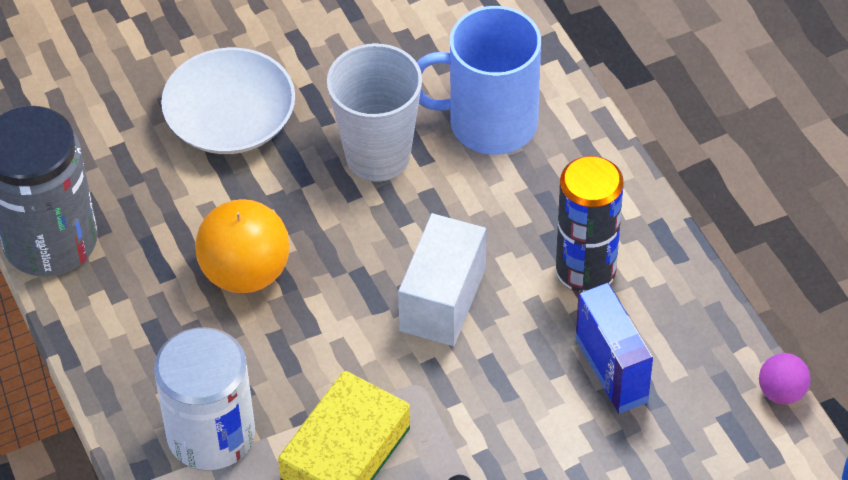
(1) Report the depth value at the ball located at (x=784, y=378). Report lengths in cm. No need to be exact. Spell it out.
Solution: two hundred four centimetres
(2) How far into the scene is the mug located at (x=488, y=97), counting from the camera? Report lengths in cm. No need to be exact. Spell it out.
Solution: two hundred seventeen centimetres
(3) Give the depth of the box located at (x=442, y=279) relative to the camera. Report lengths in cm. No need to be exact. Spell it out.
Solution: two hundred eight centimetres
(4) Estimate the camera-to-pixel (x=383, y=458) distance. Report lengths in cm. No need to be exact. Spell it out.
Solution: two hundred three centimetres
